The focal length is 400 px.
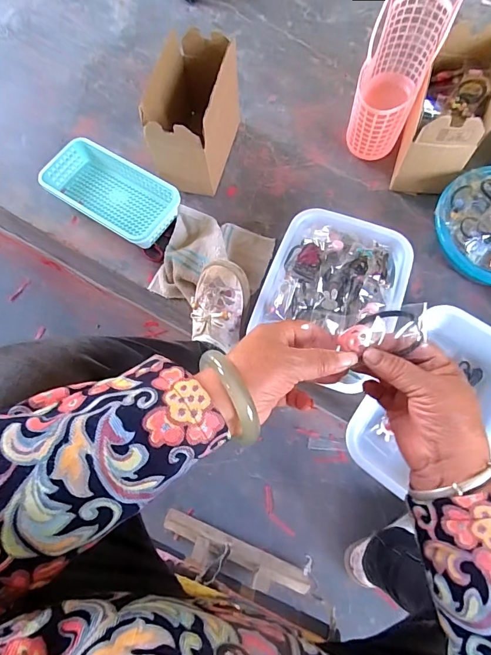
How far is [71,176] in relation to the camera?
792 mm

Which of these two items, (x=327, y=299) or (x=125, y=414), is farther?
(x=327, y=299)

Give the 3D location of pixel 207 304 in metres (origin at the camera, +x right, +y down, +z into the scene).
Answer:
(-0.061, -0.037, 0.645)

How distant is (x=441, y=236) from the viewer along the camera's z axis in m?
0.68

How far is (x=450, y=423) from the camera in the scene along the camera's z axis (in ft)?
0.95

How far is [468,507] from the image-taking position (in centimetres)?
27.2

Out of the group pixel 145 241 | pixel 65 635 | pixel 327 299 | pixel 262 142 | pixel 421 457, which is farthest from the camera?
pixel 262 142

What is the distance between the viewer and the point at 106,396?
0.908 feet

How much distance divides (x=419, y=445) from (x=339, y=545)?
55.7 centimetres

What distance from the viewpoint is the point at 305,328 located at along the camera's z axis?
1.087 ft

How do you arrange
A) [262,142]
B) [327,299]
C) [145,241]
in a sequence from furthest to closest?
[262,142], [145,241], [327,299]

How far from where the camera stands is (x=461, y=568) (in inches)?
10.87

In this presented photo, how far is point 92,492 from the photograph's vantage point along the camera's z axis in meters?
0.25

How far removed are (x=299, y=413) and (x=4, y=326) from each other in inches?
27.81

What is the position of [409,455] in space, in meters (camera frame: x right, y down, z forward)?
(0.131, 0.102, 0.319)

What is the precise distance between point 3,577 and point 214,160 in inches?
26.75

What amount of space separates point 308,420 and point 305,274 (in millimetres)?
332

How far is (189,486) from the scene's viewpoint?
31.15 inches

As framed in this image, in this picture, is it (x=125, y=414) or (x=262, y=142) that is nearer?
(x=125, y=414)

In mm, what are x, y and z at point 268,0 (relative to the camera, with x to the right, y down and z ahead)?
(55, -791, 966)

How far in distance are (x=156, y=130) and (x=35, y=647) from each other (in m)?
0.64

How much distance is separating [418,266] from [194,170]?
17.20 inches

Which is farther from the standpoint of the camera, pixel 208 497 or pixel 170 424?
pixel 208 497
